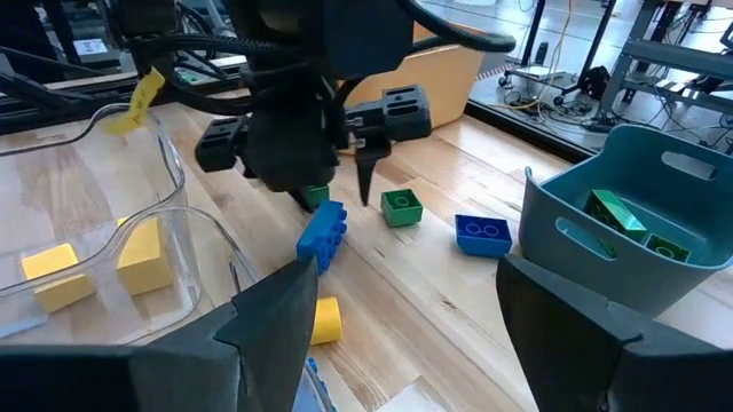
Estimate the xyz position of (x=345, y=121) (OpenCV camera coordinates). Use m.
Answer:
(-0.017, -0.058, 0.249)

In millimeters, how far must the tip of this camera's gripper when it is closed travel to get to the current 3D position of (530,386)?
42

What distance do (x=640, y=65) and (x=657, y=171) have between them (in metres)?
2.774

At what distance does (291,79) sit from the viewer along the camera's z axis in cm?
22.5

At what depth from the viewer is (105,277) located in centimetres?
27.0

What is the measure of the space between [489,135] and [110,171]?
48.0cm

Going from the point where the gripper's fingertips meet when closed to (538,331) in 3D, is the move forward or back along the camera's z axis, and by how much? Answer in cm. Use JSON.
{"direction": "back", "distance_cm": 2.7}

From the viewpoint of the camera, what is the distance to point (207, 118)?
534 millimetres

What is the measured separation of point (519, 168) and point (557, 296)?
41.3 cm

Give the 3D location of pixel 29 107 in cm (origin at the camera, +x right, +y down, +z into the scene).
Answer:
(-45.4, -13.4, 48.7)

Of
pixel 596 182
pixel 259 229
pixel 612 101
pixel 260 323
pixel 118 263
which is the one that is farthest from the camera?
pixel 612 101

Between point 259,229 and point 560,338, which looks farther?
point 259,229

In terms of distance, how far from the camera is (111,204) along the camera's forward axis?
1.207ft

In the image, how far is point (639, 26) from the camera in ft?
7.998

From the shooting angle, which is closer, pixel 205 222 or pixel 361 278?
pixel 361 278

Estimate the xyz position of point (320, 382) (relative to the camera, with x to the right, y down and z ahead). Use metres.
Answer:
(-0.031, 0.106, 0.222)

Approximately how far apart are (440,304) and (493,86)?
322.4cm

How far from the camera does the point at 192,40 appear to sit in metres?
0.221

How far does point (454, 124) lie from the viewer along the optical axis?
0.553 metres

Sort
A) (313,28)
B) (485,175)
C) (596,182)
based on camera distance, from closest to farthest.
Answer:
(313,28)
(596,182)
(485,175)

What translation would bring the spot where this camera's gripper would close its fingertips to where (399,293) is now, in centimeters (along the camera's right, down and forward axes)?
(1.2, 4.9, 18.4)

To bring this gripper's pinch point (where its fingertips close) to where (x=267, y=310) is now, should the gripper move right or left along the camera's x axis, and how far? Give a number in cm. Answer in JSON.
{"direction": "left", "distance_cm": 3.0}

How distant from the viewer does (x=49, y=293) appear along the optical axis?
0.846 feet

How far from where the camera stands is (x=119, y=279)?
0.275 metres

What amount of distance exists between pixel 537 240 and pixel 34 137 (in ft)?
1.970

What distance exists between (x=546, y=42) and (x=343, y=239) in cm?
376.9

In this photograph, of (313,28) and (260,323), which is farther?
(313,28)
